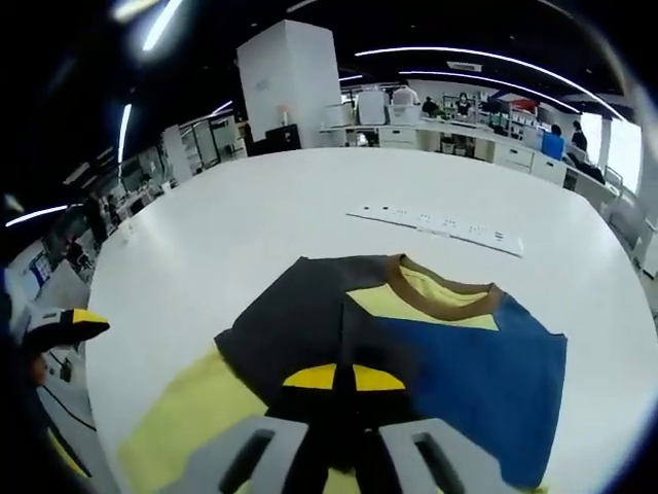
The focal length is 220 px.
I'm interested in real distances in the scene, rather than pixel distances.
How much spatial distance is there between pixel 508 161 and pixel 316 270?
2.092 meters

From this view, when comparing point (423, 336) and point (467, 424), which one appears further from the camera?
point (423, 336)

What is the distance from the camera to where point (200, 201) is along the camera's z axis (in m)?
0.628

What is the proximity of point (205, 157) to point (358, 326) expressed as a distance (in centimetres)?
603.0

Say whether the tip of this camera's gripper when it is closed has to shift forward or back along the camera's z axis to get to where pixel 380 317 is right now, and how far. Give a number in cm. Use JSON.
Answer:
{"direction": "forward", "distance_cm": 6.7}

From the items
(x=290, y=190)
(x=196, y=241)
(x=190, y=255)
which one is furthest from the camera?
(x=290, y=190)

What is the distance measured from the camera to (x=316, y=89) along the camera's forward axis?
200.6cm

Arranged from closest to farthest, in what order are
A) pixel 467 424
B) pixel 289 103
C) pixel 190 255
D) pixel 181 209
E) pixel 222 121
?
pixel 467 424
pixel 190 255
pixel 181 209
pixel 289 103
pixel 222 121

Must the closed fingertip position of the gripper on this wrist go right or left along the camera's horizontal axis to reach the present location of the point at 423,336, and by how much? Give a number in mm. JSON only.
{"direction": "right", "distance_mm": 61}

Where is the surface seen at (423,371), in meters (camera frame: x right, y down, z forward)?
(0.066, 0.084, 0.147)

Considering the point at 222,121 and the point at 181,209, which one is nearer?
the point at 181,209

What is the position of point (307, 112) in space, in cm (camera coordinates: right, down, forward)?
(-36.6, -175.8, 206.5)

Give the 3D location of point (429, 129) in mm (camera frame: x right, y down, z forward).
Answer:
(837, -1255, 1616)

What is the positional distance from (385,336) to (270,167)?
0.835 meters

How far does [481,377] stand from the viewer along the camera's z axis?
0.423 feet

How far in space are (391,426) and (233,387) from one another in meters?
0.156

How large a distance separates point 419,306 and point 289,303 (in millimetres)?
132

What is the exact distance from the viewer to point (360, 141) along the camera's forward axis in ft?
8.974

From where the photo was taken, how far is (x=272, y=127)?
7.327 feet

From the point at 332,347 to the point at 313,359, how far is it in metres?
0.020

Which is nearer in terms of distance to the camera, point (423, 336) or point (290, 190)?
point (423, 336)

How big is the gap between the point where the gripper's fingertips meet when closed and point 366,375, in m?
0.031

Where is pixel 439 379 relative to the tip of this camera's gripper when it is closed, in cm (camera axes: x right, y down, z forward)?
(6.6, 3.4, 1.1)

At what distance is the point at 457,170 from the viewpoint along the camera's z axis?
1.747 ft

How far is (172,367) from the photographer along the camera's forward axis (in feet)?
0.548

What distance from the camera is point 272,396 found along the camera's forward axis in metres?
0.144

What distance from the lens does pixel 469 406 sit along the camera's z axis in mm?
114
